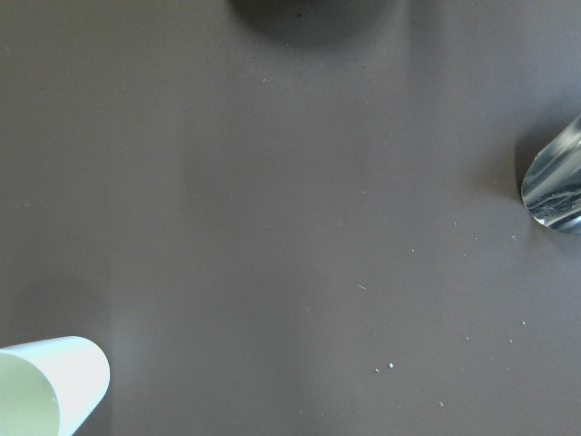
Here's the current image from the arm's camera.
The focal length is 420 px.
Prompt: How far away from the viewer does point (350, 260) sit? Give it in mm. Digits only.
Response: 316

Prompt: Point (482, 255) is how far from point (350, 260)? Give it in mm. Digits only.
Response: 98

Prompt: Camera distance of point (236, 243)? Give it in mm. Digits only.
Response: 320

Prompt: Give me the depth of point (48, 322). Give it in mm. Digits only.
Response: 321

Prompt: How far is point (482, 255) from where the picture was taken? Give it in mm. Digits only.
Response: 314

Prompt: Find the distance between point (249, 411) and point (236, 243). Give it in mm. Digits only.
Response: 125

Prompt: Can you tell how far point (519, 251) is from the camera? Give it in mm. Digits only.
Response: 313

